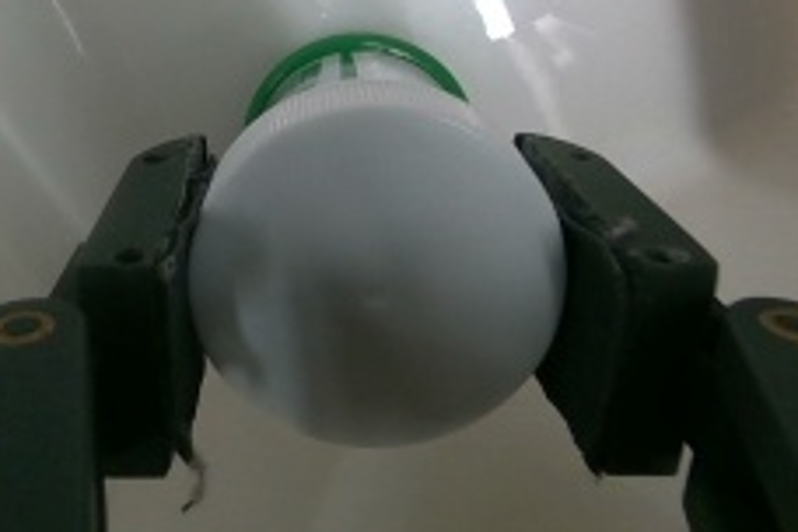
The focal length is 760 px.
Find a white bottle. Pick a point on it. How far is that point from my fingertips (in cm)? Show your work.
Where the fingertips would meet: pixel (359, 201), depth ≈ 11.2 cm
White bottle: pixel (383, 278), depth ≈ 8.1 cm
Forward = object depth − fingertip depth = 8.1 − 11.2 = -3.1 cm
Right of the fingertips ≈ 0.0 cm
Down from the fingertips ≈ 0.6 cm
Straight-line distance = √(forward² + right² + down²) = √((-3.1)² + 0.0² + 0.6²) = 3.2 cm
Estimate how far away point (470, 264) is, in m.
0.080
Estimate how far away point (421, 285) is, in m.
0.081
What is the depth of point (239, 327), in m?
0.083
